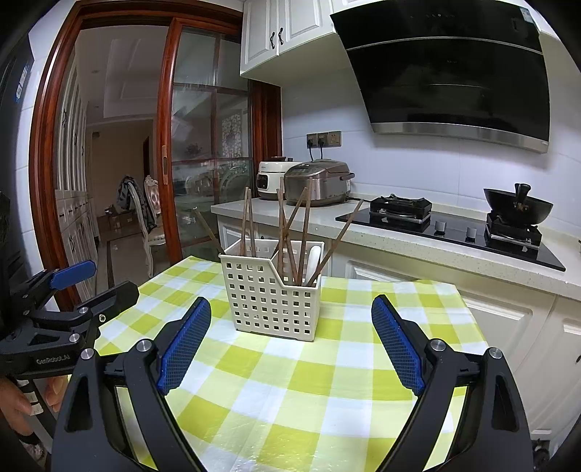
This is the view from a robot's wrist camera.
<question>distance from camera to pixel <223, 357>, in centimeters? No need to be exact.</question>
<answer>31</answer>
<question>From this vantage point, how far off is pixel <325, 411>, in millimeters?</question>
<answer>216</answer>
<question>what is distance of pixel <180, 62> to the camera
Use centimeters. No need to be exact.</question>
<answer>93</answer>
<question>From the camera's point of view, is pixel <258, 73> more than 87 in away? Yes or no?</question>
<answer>no</answer>
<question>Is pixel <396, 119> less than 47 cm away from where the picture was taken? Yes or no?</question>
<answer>no</answer>
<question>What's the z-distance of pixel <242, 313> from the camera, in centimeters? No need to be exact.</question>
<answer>35</answer>
